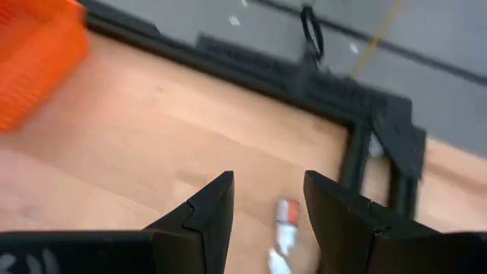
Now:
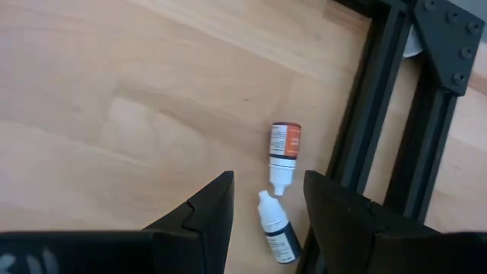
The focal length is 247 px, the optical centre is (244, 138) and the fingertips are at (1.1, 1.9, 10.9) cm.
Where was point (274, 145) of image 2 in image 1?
[279, 215]
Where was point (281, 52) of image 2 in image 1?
[286, 152]
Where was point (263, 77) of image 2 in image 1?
[273, 168]
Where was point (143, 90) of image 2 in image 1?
[193, 176]
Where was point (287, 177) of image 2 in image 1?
[289, 239]
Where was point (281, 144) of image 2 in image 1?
[285, 214]
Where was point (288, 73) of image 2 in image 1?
[291, 166]
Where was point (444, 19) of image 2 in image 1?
[396, 129]
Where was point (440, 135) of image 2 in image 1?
[408, 211]
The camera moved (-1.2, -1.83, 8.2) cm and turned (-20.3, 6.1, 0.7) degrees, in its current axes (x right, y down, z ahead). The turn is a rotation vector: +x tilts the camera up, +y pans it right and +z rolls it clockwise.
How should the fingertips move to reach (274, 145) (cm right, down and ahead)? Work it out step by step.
Same point in image 1: (279, 215)
Lens distortion: small
With the camera's turn undone = (279, 215) rotated by (20.3, -6.1, -0.7) degrees = (252, 125)
Disparity in x = 252 - 274 = -22 px
Pixels from centre = 252 - 244 = 8 px
Depth = (focal length * move right - pixels from centre * move ahead) / disparity = (247 * (-1.2) - 8 * 8.2) / (-22) = (-296.4 - 65.6) / (-22) = -362 / (-22) = 16.5 cm
Right of the camera = (x - centre x) * depth / focal length = (274 - 244) * 16.5 / 247 = 2.0 cm
Down from the camera = (y - centre y) * depth / focal length = (145 - 138) * 16.5 / 247 = 0.5 cm
From the fingertips = (right, down, depth) - fingertips = (2.0, 0.5, 16.5) - (1.1, 1.9, 10.9) = (0.9, -1.4, 5.6) cm
Would closing now pinch that exact spot? no
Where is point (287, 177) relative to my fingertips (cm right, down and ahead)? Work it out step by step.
Same point in image 1: (289, 239)
Lens distortion: small
With the camera's turn undone = (289, 239) rotated by (20.3, -6.1, -0.7) degrees = (260, 145)
Disparity in y = 145 - 177 = -32 px
Pixels from centre = 145 - 138 = 7 px
Depth = (focal length * move down - pixels from centre * move ahead) / disparity = (247 * (-1.83) - 7 * 8.2) / (-32) = (-452.01 - 57.4) / (-32) = -509.41 / (-32) = 15.9 cm
Right of the camera = (x - centre x) * depth / focal length = (287 - 244) * 15.9 / 247 = 2.8 cm
Down from the camera = (y - centre y) * depth / focal length = (177 - 138) * 15.9 / 247 = 2.5 cm
From the fingertips = (right, down, depth) - fingertips = (2.8, 2.5, 15.9) - (1.1, 1.9, 10.9) = (1.7, 0.6, 5.0) cm
Would closing now pinch that exact spot? no
